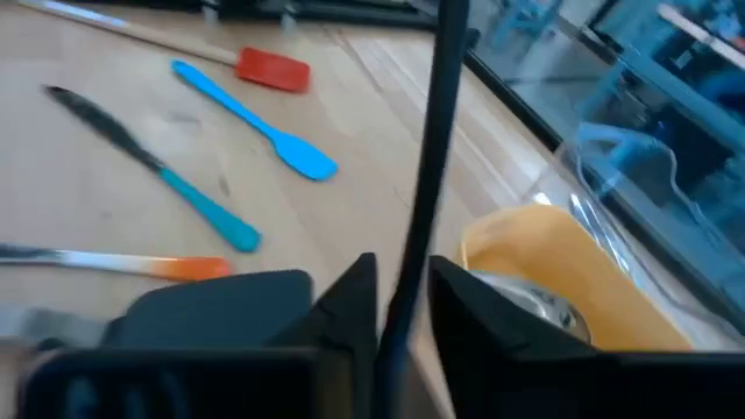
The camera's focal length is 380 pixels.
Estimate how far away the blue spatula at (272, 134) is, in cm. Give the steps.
Physical size ≈ 20.9 cm
Edges: (174, 60), (330, 177)
Apparent size = √((330 − 174)² + (177 − 60)²) = 195 px
Depth = focal length × physical size / apparent size = 380 × 20.9 / 195 = 40.7 cm
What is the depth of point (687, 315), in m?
0.432
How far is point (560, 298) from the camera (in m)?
0.315
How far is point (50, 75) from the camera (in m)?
0.334
